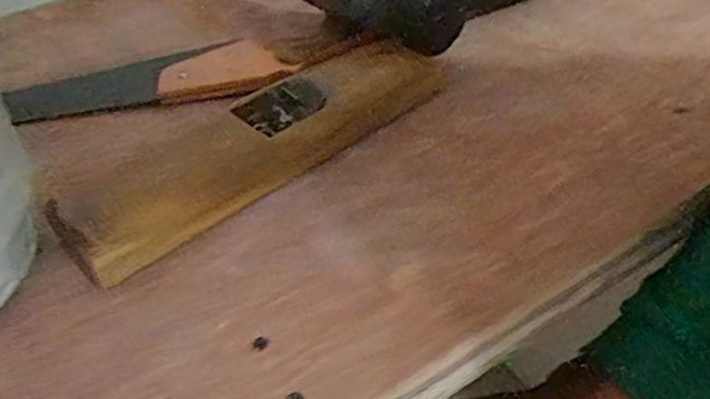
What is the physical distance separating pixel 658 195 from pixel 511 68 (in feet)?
0.468

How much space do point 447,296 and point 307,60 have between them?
0.205 m

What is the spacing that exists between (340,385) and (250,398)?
37mm

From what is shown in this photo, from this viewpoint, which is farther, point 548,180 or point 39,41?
point 39,41

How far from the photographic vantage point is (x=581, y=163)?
1.194ft

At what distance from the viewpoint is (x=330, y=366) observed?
0.274 metres

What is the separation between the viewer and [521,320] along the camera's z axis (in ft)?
1.002

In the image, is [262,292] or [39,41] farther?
[39,41]

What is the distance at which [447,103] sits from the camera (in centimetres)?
40.9

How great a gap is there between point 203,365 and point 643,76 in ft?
1.093

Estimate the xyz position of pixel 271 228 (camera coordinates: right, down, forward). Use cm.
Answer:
(-4.3, 1.5, 33.7)

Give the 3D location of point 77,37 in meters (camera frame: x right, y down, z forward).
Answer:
(-0.218, -0.127, 0.513)

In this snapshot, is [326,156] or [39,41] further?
[39,41]

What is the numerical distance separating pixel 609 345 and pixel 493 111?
5.99 inches

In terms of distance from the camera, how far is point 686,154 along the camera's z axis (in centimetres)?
36.4

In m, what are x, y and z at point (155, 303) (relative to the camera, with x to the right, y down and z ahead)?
(-0.093, 0.049, 0.305)

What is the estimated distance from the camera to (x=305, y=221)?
34.1 centimetres

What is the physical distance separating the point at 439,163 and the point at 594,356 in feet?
0.436

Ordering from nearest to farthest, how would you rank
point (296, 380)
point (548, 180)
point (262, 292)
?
point (296, 380) → point (262, 292) → point (548, 180)

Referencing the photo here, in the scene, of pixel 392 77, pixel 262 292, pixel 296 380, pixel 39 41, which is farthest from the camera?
pixel 39 41

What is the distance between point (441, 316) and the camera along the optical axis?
0.290m

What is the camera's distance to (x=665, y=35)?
47.1 centimetres

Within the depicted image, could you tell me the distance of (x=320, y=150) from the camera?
1.211 feet
